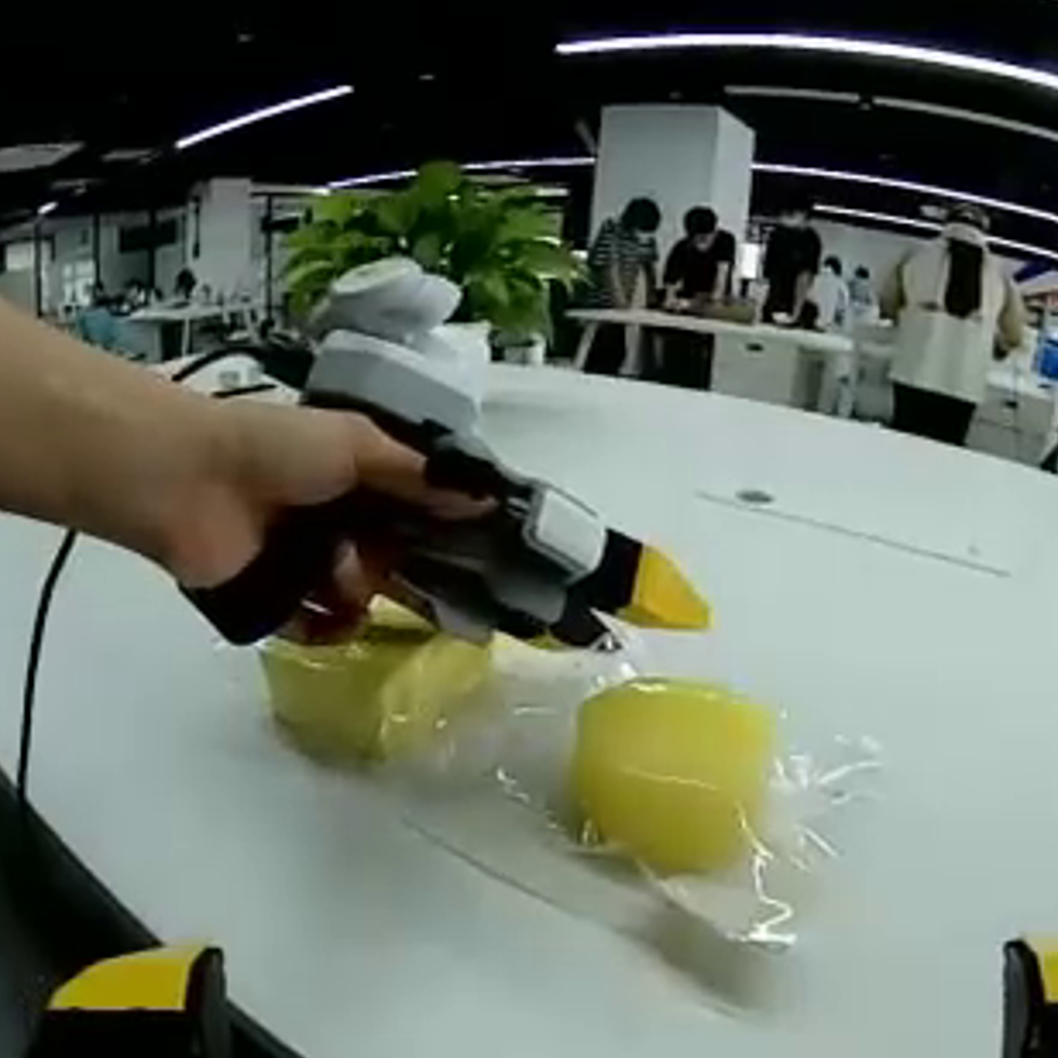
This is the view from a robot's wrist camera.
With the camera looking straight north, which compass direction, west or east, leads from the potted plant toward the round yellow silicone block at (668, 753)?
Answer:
east
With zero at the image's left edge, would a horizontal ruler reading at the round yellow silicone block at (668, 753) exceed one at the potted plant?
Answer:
yes
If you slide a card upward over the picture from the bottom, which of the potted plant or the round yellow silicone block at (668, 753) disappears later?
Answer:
the potted plant
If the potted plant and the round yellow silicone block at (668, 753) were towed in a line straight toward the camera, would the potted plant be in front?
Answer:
no
